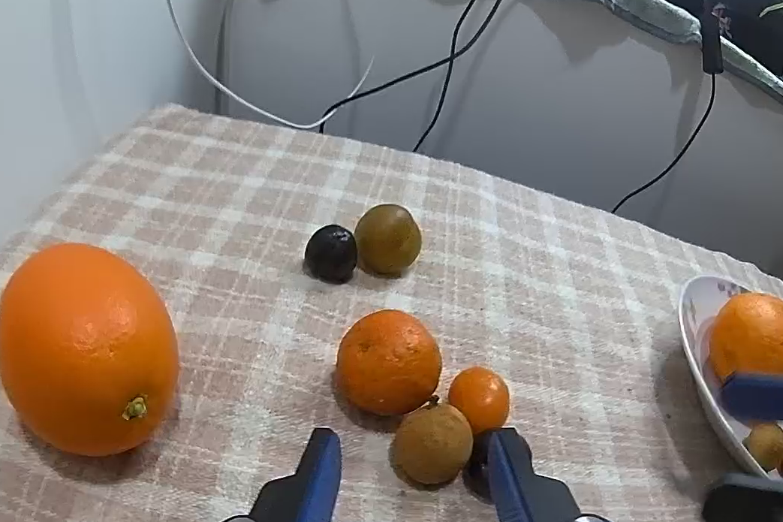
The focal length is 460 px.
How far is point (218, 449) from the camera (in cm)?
14.6
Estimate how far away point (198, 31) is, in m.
0.341
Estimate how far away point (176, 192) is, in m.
0.234
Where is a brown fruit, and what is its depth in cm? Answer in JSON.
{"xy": [434, 441], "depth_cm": 15.1}
